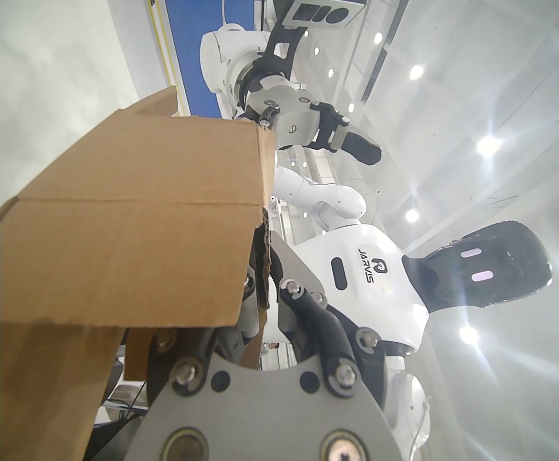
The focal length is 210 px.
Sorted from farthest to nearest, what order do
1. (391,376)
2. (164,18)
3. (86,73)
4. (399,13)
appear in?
(399,13) → (164,18) → (391,376) → (86,73)

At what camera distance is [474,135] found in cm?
321.5

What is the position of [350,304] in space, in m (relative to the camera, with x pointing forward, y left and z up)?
(0.389, -0.156, -0.132)

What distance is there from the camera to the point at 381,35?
397.8 cm

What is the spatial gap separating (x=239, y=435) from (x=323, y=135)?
0.237 m

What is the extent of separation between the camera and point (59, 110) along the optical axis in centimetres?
26.8

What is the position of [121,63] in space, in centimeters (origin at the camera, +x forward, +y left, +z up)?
(43.6, 32.8, 38.6)

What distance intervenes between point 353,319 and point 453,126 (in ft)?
15.881

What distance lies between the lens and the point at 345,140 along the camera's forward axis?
0.207 m

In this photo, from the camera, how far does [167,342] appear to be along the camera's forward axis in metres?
0.066

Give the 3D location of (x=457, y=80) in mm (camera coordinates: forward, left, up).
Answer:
(3233, -3259, 2624)

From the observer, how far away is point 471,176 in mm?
3363

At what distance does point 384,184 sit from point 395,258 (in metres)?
5.123

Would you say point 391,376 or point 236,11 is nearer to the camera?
point 391,376

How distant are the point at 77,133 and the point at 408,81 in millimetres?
5541

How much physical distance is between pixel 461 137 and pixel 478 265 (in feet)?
14.875

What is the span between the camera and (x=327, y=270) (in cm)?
44.1

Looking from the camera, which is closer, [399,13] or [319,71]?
[399,13]

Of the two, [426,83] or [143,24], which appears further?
[426,83]

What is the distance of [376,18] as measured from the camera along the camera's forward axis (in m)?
4.013

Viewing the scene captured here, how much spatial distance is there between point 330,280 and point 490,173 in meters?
4.538

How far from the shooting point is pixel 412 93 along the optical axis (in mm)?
3885

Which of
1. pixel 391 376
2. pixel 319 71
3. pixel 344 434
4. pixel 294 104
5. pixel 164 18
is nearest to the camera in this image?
pixel 344 434
